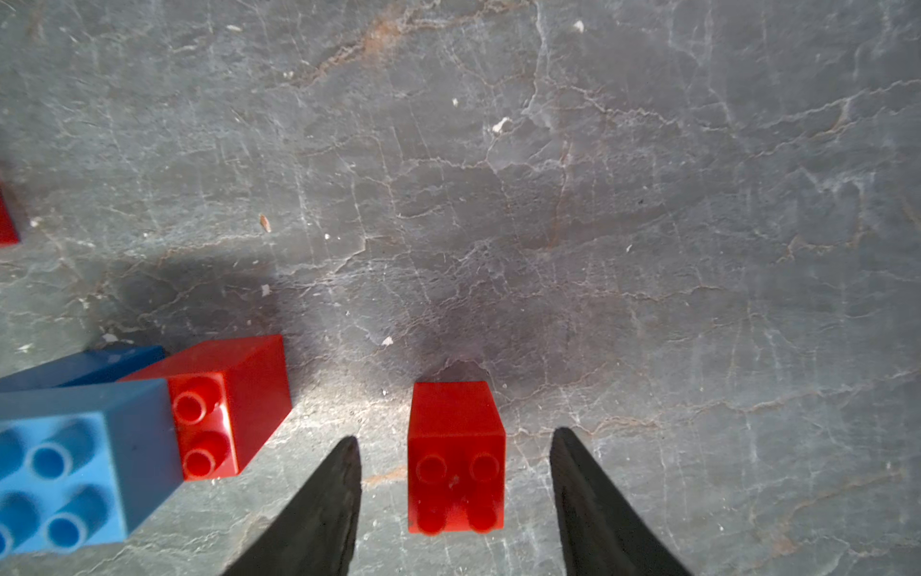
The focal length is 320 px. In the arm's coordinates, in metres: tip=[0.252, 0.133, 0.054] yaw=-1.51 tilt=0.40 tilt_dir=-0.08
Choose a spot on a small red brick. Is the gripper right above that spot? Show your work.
Small red brick: pixel (456, 449)
Spot straight below the gripper: (454, 456)
Error right in the picture: about 0.001 m
Error up in the picture: about 0.002 m
Picture right, in the arm's axes = (cos(yaw), sin(yaw)) = (cos(-1.51), sin(-1.51)) = (0.061, -0.998)
Picture up, in the arm's axes = (-sin(yaw), cos(yaw)) = (0.998, 0.061)
Move = error right * picture right + error up * picture up = 0.001 * (0.061, -0.998) + 0.002 * (0.998, 0.061) = (0.002, -0.001) m
Goal = tip + move = (0.252, 0.133) + (0.002, -0.001) = (0.254, 0.132) m
Length of the move = sqrt(0.002^2 + (-0.001)^2) = 0.002 m
Lined up (within 0.02 m)? 0.002 < 0.02, so yes
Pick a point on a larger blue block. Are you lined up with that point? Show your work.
Larger blue block: pixel (75, 463)
Spot straight below the gripper: (454, 456)
Error right in the picture: about -0.088 m
Error up in the picture: about 0.011 m (measured in the arm's xy plane; from this camera angle, the point appears below the landing spot)
Picture right, in the arm's axes = (cos(yaw), sin(yaw)) = (cos(-1.51), sin(-1.51)) = (0.061, -0.998)
Picture up, in the arm's axes = (-sin(yaw), cos(yaw)) = (0.998, 0.061)
Move = error right * picture right + error up * picture up = -0.088 * (0.061, -0.998) + 0.011 * (0.998, 0.061) = (0.006, 0.088) m
Goal = tip + move = (0.252, 0.133) + (0.006, 0.088) = (0.258, 0.221) m
Length of the move = sqrt(0.006^2 + 0.088^2) = 0.088 m
Lined up (within 0.02 m)? 0.088 >= 0.02, so no
